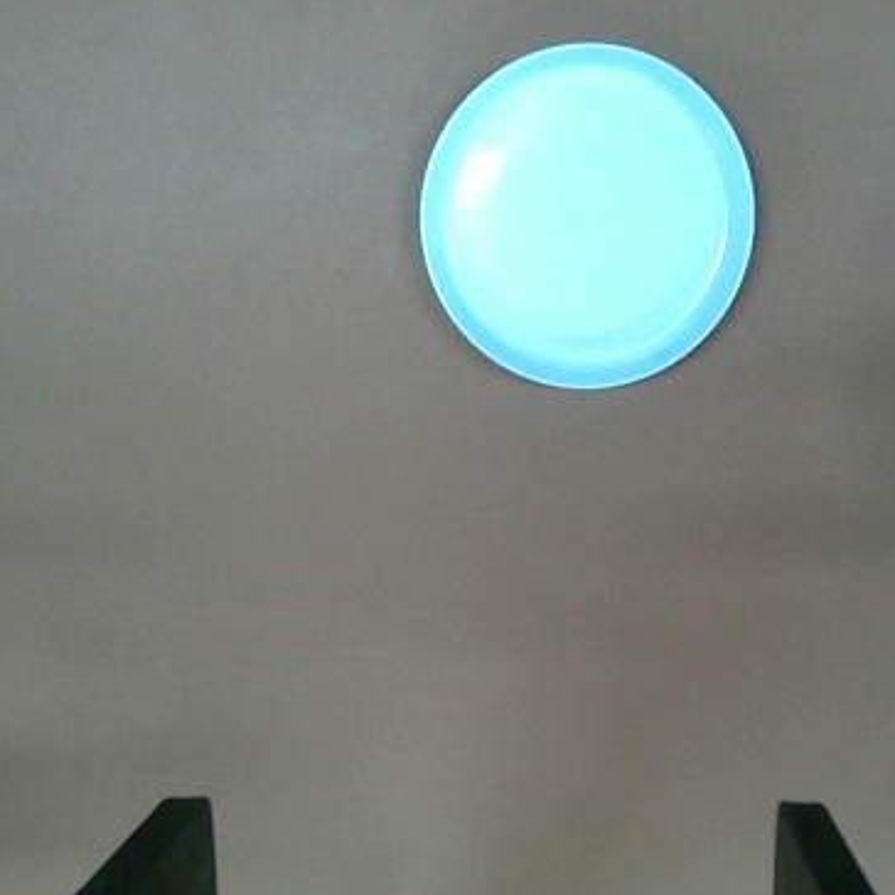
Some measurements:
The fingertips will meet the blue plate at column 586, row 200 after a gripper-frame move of 2.8 cm to the right, 19.5 cm up and 39.3 cm forward.
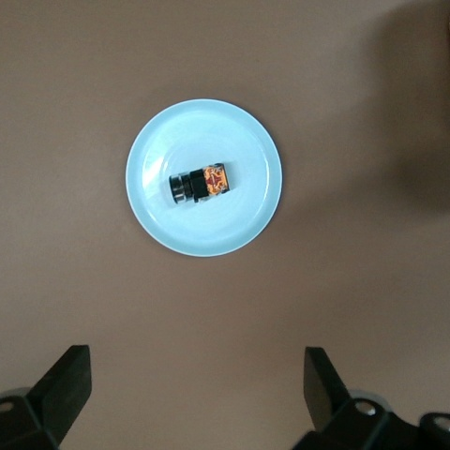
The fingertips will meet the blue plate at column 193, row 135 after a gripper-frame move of 2.2 cm to the left, 15.0 cm up and 28.5 cm forward.
